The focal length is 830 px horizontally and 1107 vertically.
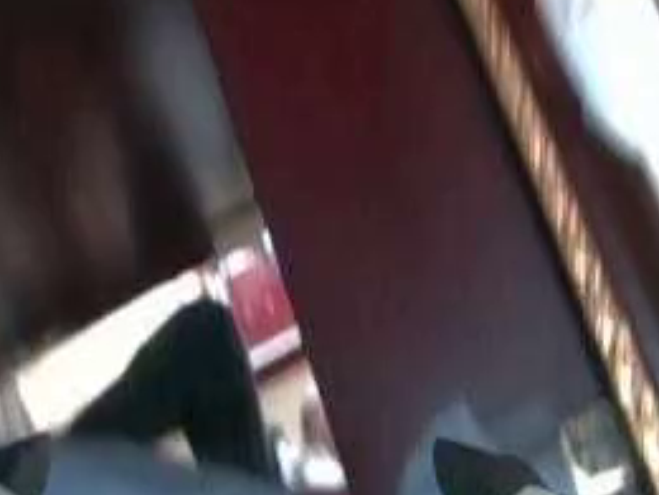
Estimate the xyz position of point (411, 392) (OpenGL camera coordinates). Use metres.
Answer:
(0.036, -0.049, -0.398)

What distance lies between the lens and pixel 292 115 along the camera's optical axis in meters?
0.414

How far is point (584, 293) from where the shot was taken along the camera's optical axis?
39.7 cm

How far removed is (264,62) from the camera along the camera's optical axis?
0.418 m

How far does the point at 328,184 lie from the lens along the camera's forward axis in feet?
1.344

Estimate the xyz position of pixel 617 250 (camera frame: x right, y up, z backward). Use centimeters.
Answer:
(12.6, 0.0, -39.5)

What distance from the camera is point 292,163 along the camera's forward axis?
1.347ft

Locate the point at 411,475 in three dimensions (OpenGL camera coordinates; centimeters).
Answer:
(3.6, -7.8, -39.3)

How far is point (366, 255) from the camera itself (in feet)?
1.330

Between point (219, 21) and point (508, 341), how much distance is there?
184 mm

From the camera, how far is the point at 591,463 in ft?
1.289

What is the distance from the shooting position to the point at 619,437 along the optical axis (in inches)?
15.37

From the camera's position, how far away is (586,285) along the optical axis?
15.61 inches

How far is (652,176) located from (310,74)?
0.160 m
